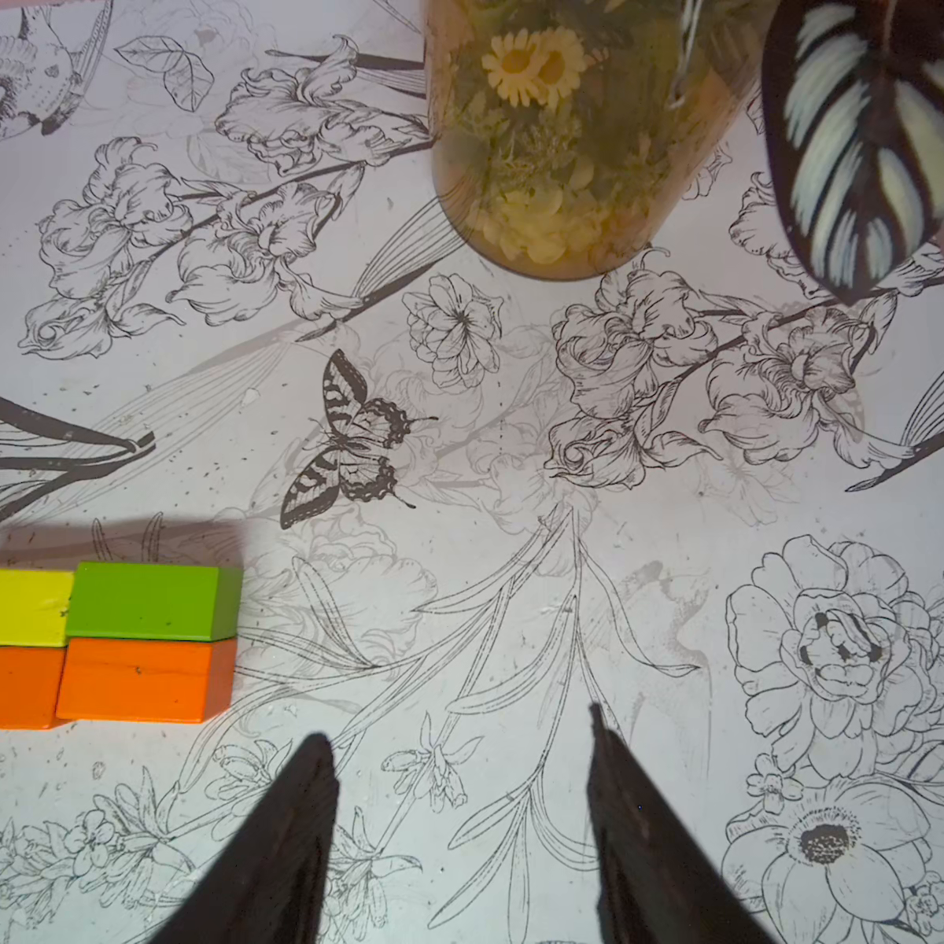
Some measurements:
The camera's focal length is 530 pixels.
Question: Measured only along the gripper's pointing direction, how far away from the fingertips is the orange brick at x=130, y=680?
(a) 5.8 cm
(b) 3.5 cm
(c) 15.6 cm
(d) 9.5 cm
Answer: d

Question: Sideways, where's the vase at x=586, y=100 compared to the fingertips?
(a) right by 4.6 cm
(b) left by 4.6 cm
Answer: a

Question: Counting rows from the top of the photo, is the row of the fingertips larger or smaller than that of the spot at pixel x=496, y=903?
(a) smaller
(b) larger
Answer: a

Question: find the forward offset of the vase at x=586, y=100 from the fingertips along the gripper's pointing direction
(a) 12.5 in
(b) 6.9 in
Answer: b

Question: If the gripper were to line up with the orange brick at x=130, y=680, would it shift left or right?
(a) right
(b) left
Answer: b

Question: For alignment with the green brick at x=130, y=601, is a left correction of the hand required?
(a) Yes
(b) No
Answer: a

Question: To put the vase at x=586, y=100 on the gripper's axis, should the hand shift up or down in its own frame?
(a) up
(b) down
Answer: a

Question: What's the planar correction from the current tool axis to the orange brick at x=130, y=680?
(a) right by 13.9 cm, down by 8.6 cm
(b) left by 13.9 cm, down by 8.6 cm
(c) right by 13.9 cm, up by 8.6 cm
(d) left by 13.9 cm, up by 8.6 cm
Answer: b

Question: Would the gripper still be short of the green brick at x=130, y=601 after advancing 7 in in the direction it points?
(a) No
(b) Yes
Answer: a

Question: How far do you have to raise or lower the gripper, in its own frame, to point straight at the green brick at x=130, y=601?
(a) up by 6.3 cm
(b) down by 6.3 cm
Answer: b

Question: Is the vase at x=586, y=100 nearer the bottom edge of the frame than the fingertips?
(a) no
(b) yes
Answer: a

